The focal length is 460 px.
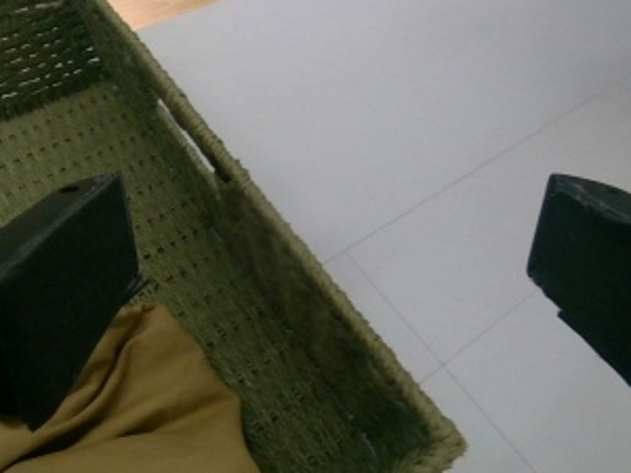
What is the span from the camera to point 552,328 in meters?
0.280

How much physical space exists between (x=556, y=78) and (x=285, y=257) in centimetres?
35.6

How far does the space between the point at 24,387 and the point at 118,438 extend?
166mm

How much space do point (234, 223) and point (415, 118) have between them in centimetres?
20.4

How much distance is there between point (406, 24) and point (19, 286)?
1.460 feet

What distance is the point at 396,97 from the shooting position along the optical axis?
0.379m

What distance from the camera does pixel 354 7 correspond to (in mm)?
442

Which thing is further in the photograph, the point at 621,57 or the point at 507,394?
the point at 621,57

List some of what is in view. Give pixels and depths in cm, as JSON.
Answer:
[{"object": "counter", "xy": [442, 144], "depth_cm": 35.5}, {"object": "cloth", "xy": [129, 404], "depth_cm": 22.7}]

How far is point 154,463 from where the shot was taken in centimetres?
18.4

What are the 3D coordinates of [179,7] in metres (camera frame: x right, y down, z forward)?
(-0.134, -0.227, 0.445)

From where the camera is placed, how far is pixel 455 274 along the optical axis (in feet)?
0.968

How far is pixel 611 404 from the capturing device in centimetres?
25.8

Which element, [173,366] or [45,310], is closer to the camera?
[45,310]

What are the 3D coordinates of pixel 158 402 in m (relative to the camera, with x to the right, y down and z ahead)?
(-0.077, 0.082, 0.222)

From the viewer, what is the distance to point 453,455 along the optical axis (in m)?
0.129

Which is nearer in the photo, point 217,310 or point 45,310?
point 45,310

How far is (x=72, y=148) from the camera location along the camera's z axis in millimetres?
328
